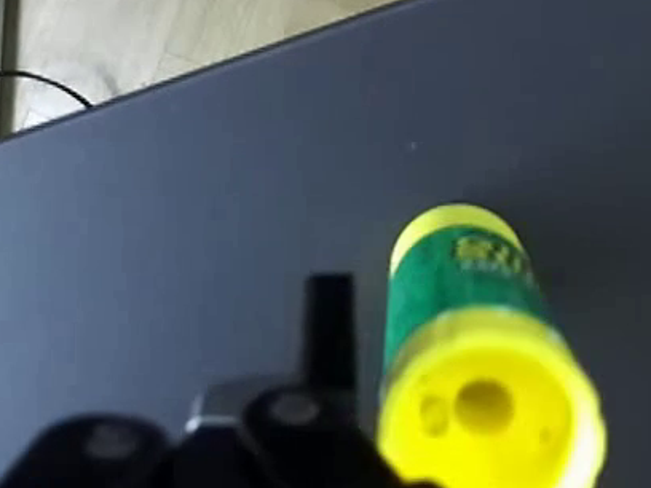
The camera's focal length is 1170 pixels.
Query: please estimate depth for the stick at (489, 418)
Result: 6.9 in
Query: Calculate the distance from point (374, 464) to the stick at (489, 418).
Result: 2.6 in
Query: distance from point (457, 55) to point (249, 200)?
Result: 2.4 in
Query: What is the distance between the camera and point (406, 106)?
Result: 10.8 in
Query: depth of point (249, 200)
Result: 11.0 in
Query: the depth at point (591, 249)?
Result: 10.9 in
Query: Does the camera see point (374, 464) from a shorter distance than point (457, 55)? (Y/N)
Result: Y
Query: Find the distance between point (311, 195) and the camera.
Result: 11.0 in
